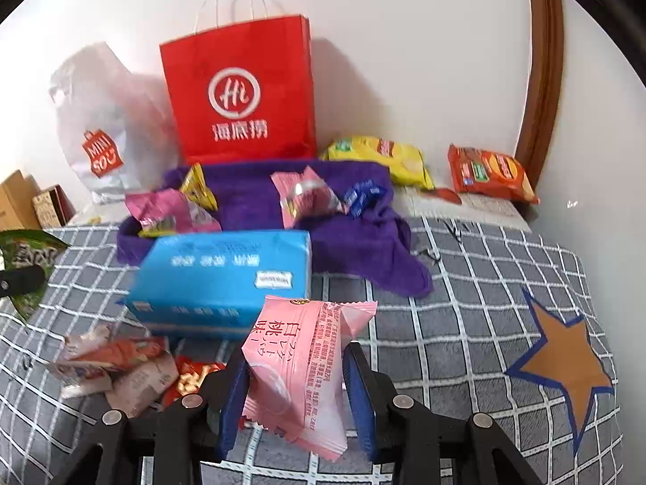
Prompt: Ranking the red-orange packet located at x=192, y=373 and the orange chip bag located at x=486, y=172 by distance from the camera, which comes out farther?
Response: The orange chip bag, it's more distant.

Prompt: I'd like to know the width of the blue tissue pack.
Response: Somewhere near 93 millimeters.

Prompt: If you measured straight from the pink snack packet located at x=296, y=343 to the red-orange packet located at x=192, y=373 with a ruler, what would you get?
Response: It comes to 125 millimeters.

